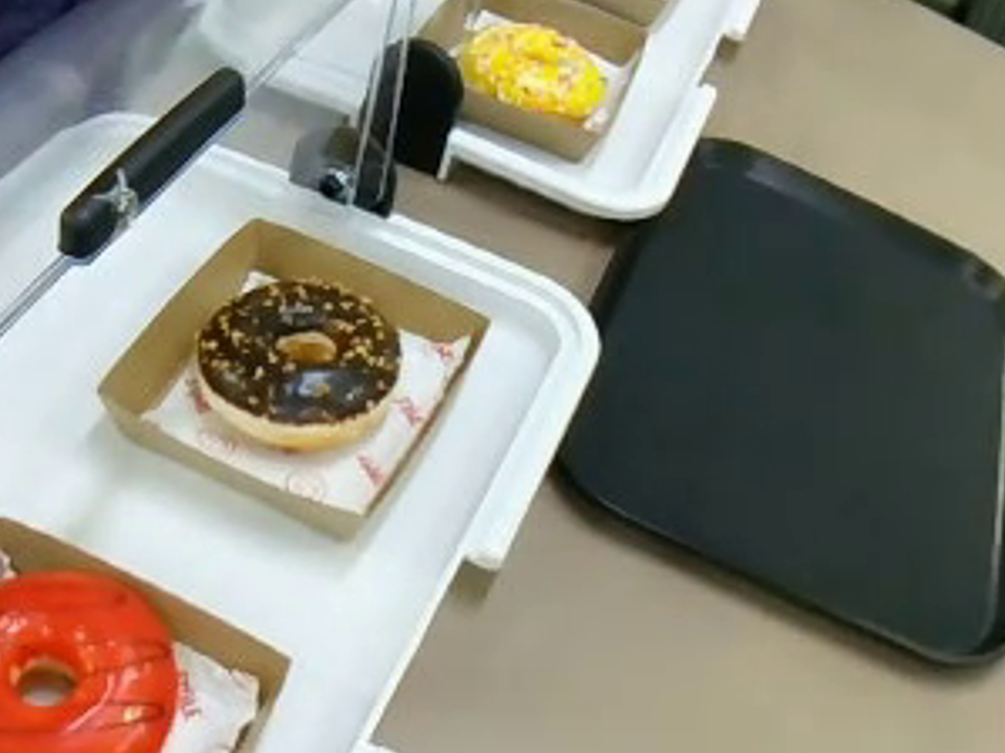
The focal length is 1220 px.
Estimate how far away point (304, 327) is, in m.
0.560
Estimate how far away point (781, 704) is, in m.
0.495
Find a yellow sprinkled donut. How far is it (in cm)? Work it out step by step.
Pixel: (526, 65)
Edges: (464, 44), (604, 91)
Apparent size = sqrt((604 - 464)^2 + (91 - 44)^2) = 148 px
Actual size: about 9.3 cm
Distance from the camera = focal length * actual size / apparent size = 1220 * 9.3 / 148 = 76.7 cm
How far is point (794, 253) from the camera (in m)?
0.705
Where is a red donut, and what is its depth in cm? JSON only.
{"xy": [78, 637], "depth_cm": 43.0}
